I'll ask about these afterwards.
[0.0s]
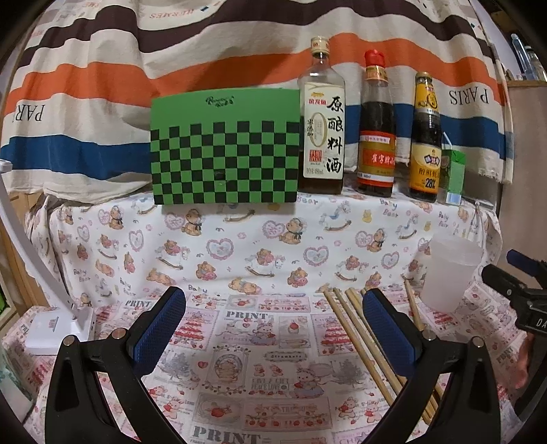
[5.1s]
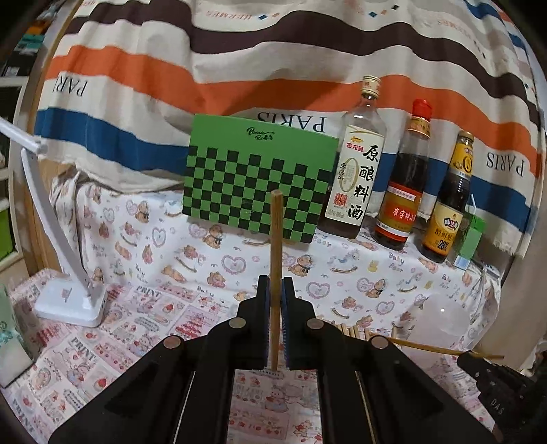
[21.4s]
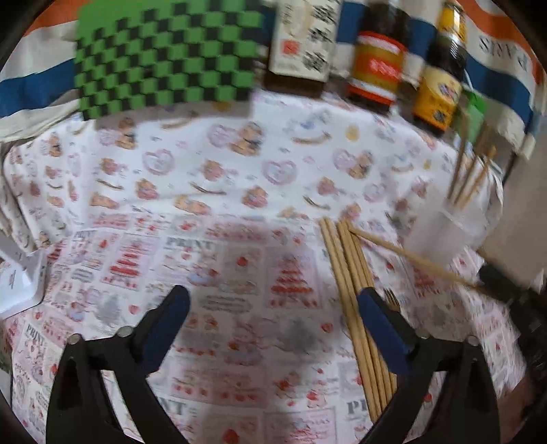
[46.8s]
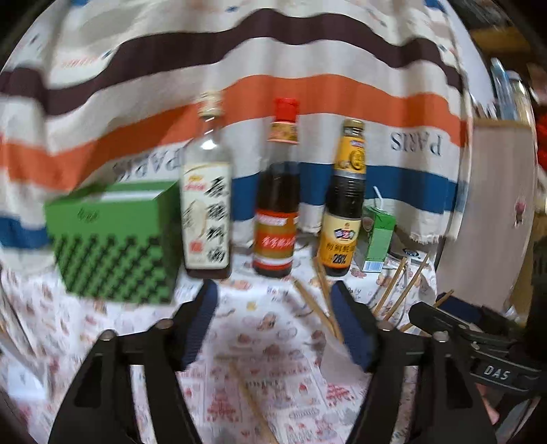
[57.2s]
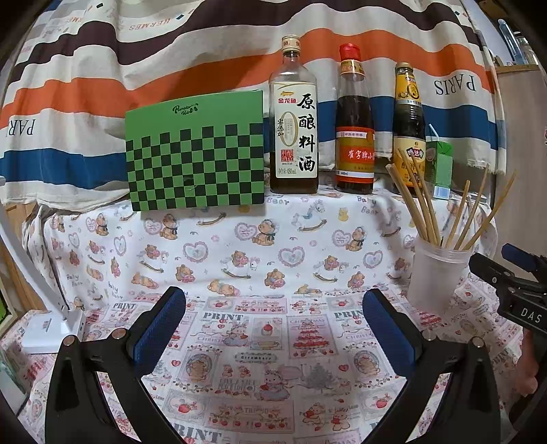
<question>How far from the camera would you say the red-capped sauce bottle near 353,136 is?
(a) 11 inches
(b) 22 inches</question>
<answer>a</answer>
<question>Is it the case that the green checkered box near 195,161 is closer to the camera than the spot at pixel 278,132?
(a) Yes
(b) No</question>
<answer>a</answer>
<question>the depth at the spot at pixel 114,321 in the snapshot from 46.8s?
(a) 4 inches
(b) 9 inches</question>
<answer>b</answer>
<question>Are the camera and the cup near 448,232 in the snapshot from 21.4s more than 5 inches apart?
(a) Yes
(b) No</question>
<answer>a</answer>
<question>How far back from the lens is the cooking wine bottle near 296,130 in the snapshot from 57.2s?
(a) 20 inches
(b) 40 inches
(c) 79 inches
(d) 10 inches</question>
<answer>d</answer>
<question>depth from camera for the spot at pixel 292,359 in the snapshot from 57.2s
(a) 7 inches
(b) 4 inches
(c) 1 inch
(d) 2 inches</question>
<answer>a</answer>
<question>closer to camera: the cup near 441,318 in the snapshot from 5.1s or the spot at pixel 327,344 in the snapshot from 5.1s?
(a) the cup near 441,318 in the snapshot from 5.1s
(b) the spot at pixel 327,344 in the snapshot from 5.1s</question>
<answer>b</answer>
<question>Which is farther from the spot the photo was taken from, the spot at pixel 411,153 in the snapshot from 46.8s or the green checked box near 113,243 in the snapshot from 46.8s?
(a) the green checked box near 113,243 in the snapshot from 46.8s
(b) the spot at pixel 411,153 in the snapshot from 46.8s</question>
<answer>b</answer>
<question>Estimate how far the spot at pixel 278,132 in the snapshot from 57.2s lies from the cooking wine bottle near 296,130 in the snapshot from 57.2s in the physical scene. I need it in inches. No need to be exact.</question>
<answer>1 inch</answer>
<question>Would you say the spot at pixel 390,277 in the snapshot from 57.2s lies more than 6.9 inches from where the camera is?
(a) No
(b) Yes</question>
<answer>b</answer>
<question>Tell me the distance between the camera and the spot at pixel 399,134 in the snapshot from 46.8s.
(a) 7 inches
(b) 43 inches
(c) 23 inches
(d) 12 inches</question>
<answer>d</answer>
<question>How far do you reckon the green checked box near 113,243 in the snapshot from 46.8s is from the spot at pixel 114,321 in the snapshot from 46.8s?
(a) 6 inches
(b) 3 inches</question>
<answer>a</answer>
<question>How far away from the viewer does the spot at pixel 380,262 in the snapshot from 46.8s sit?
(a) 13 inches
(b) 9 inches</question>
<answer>a</answer>
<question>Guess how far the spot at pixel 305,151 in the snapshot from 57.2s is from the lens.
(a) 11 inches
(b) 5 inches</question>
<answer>a</answer>
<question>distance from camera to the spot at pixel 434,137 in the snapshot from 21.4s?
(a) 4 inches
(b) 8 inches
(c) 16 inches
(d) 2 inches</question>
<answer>b</answer>
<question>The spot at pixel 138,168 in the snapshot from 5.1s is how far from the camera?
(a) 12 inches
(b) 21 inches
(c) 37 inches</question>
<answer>a</answer>
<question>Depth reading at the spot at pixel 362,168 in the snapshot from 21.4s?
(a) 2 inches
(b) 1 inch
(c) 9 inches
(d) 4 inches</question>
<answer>c</answer>
